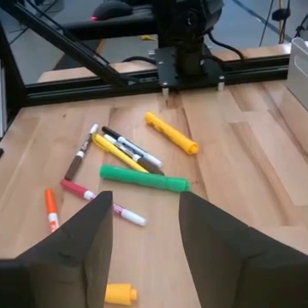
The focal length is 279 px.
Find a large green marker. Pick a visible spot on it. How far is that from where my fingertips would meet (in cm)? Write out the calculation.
Where the fingertips would meet: pixel (149, 202), depth ~ 10.9 cm
Large green marker: pixel (143, 179), depth ~ 36.0 cm
Forward = object depth - fingertip depth = 36.0 - 10.9 = 25.1 cm
Right of the fingertips ~ 1.7 cm
Down from the fingertips ~ 1.2 cm
Distance = sqrt(forward**2 + right**2 + down**2) = sqrt(25.1**2 + 1.7**2 + 1.2**2) = 25.2 cm
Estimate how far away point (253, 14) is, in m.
3.25
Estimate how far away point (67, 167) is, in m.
0.42
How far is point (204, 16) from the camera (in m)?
0.46
